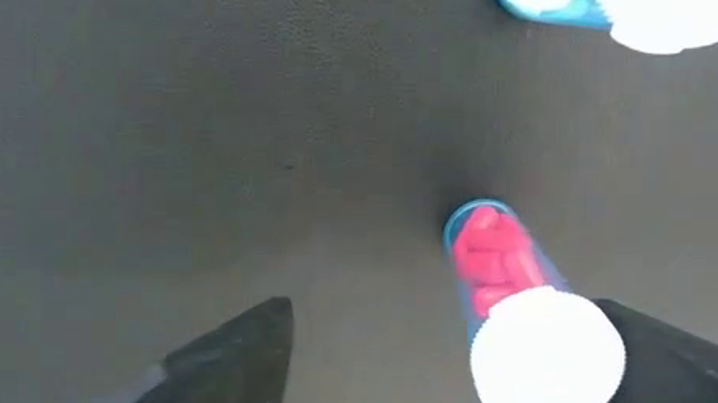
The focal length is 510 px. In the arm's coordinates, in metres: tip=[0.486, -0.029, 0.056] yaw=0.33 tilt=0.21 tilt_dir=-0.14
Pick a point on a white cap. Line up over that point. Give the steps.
White cap: pixel (519, 320)
Where the gripper would land: (443, 319)
Error right in the image ≈ 0.007 m
Error up in the image ≈ 0.014 m
Image right, in the arm's axes = (cos(yaw), sin(yaw)) = (cos(0.33), sin(0.33)) = (0.946, 0.324)
Image up, in the arm's axes = (-sin(yaw), cos(yaw)) = (-0.324, 0.946)
Move = error right * image right + error up * image up = 0.007 * (0.946, 0.324) + 0.014 * (-0.324, 0.946) = (0.002, 0.016) m
New position = tip + move = (0.486, -0.029) + (0.002, 0.016) = (0.488, -0.013) m
Length of the move = sqrt(0.002^2 + 0.016^2) = 0.016 m
Lined up already (within 0.02 m)? 0.016 < 0.02, so yes
